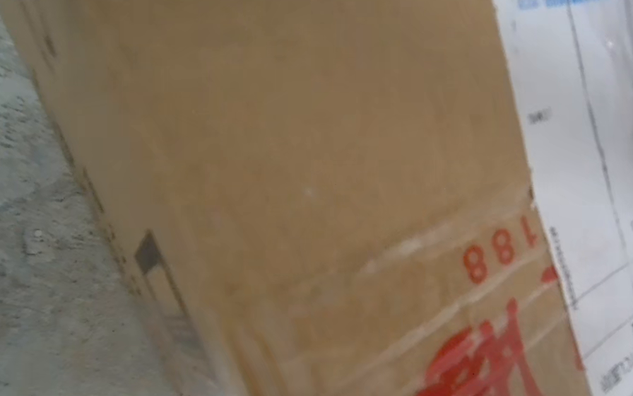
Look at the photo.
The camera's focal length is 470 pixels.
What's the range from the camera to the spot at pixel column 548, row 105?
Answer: 8.6 cm.
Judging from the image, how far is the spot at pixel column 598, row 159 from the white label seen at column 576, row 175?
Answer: 0.8 cm.
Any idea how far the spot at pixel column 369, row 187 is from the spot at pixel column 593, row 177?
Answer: 5.2 cm.
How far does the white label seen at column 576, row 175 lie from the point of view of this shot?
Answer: 8.7 cm.
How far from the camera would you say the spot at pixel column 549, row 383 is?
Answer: 7.6 cm.
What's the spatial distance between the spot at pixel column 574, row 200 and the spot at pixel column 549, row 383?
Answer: 3.3 cm.
